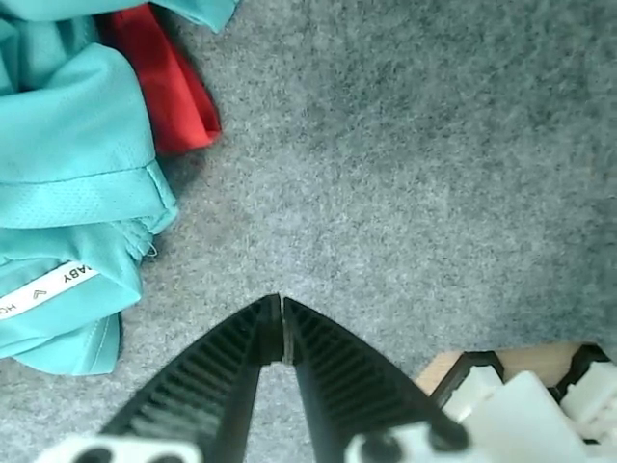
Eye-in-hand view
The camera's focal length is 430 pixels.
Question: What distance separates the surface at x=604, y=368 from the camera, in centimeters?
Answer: 20.4 cm.

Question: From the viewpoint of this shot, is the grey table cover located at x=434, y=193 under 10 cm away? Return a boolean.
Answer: False

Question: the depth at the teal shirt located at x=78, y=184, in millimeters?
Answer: 136 mm.

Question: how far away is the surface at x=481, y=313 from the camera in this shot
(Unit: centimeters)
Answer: 19.7 cm.

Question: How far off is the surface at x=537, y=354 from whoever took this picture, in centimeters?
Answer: 21.0 cm.

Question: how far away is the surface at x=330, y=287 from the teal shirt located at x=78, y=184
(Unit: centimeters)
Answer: 10.9 cm.

